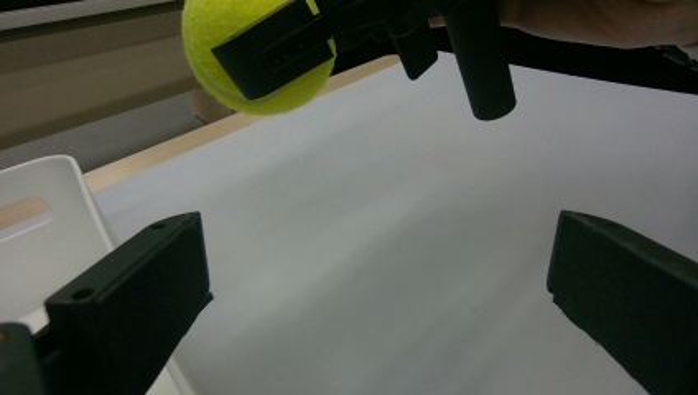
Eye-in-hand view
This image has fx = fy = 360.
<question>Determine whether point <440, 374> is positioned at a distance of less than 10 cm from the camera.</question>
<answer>no</answer>
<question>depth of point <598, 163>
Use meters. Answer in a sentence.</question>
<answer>Along the camera's viewing axis, point <598, 163> is 0.357 m out.</answer>
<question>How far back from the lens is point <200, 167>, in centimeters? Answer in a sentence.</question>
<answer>The range from the camera to point <200, 167> is 42.1 cm.</answer>
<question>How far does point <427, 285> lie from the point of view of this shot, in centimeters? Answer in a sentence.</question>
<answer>The camera is separated from point <427, 285> by 25.4 cm.</answer>
